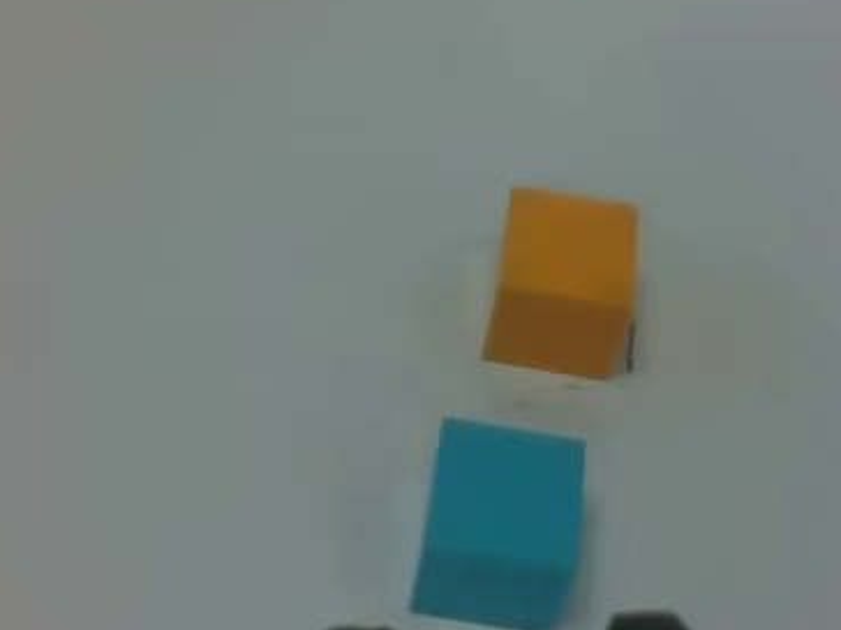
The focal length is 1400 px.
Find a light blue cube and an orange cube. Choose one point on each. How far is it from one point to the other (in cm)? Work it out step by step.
Light blue cube: pixel (502, 522), depth: about 36.2 cm
Orange cube: pixel (567, 278), depth: about 41.1 cm
Offset across the image: about 6.8 cm
Depth offset = 41.1 - 36.2 = 4.9 cm
Total distance = sqrt(offset across the image^2 + depth offset^2) = sqrt(6.8^2 + 4.9^2) = 8.4 cm
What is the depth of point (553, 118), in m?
0.503
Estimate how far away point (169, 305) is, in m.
0.432
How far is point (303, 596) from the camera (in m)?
0.379
